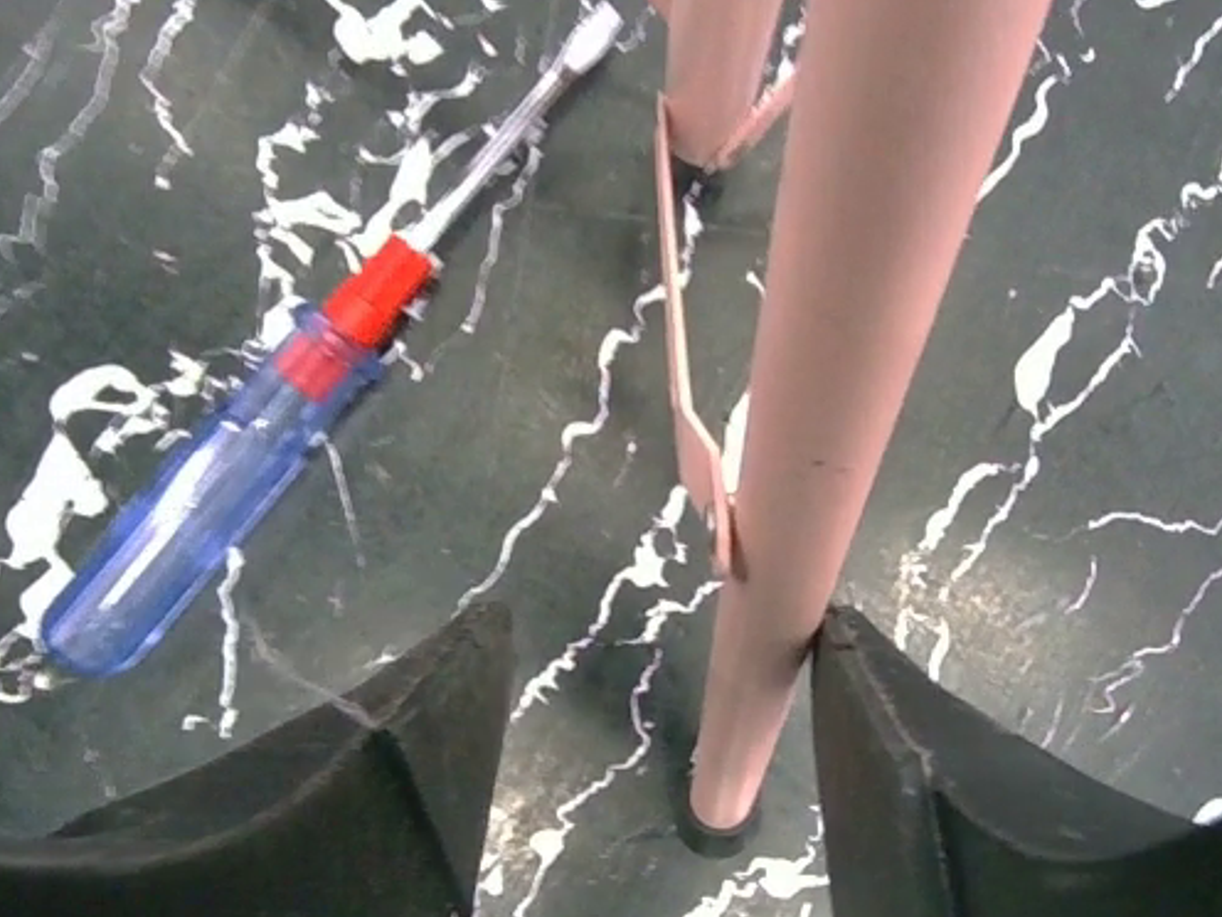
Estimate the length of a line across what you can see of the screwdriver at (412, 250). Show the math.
Real span ~ 19.8 cm
Edges: (63, 666), (614, 12)
Apparent span = sqrt((614 - 63)**2 + (666 - 12)**2) = 855 px
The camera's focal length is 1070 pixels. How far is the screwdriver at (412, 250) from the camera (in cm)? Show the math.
Distance from the camera = focal length * real span / apparent span = 1070 * 19.8 / 855 = 24.8 cm
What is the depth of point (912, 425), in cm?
26.3
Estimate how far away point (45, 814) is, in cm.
24.6
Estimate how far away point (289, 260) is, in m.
0.26
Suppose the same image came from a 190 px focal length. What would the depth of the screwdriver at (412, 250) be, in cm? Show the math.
Distance from the camera = focal length * real span / apparent span = 190 * 19.8 / 855 = 4.4 cm
